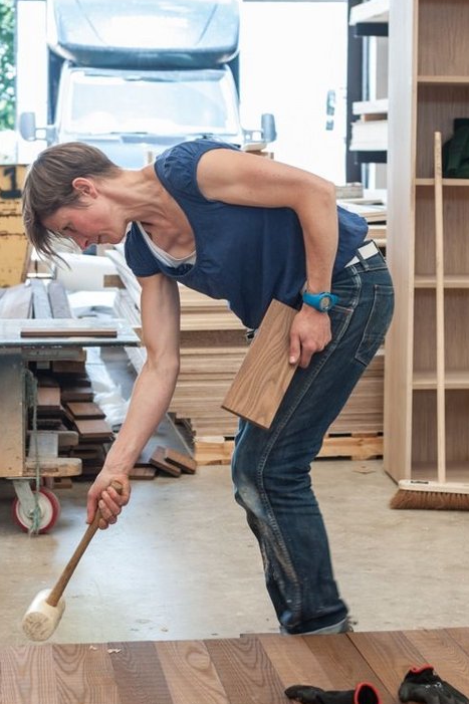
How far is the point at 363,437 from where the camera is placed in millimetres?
6131

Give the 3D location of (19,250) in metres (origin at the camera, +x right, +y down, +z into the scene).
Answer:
(-1.11, -0.52, 6.84)

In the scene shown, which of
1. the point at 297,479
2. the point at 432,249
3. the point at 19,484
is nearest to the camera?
the point at 297,479

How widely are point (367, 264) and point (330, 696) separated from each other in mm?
1084

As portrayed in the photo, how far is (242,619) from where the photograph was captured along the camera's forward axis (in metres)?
4.12

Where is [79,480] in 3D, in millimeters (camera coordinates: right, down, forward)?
(-670, 555, 5793)

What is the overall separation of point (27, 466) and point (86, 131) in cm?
562

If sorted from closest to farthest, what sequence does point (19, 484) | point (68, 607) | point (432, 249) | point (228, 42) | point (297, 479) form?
1. point (297, 479)
2. point (68, 607)
3. point (19, 484)
4. point (432, 249)
5. point (228, 42)

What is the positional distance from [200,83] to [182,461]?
5406mm

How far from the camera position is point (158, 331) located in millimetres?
3161

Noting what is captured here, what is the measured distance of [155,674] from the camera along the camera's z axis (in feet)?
8.70

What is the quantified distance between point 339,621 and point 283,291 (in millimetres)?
830

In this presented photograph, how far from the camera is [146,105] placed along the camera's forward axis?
33.6ft

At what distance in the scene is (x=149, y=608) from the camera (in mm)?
4206

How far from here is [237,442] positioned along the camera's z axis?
325 cm

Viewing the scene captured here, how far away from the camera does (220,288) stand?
3.08 meters

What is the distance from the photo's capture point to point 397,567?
4.60 m

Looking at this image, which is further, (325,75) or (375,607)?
(325,75)

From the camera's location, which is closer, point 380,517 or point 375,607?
point 375,607

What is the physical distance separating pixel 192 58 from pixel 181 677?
27.6 ft

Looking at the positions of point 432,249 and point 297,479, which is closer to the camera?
point 297,479

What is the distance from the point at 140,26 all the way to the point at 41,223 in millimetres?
7787

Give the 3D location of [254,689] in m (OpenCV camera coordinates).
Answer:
(0.04, 0.64, 2.58)
